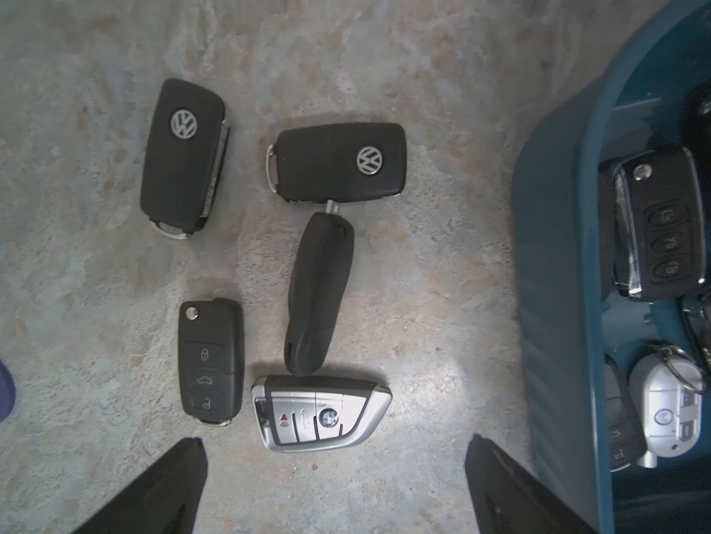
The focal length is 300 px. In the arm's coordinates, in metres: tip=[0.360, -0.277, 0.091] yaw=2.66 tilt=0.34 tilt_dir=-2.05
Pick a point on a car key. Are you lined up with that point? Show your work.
Car key: pixel (314, 412)
Where the gripper would land: (338, 356)
Error right in the image ~ -0.014 m
Error up in the image ~ -0.025 m
Image right, in the arm's axes = (cos(yaw), sin(yaw)) = (cos(2.66), sin(2.66)) = (-0.886, 0.463)
Image up, in the arm's axes = (-sin(yaw), cos(yaw)) = (-0.463, -0.886)
Move = error right * image right + error up * image up = -0.014 * (-0.886, 0.463) + (-0.025) * (-0.463, -0.886) = (0.024, 0.016) m
Goal = tip + move = (0.360, -0.277) + (0.024, 0.016) = (0.384, -0.261) m
Length of the move = sqrt(0.024**2 + 0.016**2) = 0.029 m
Lined up (within 0.02 m)? 0.029 >= 0.02, so no
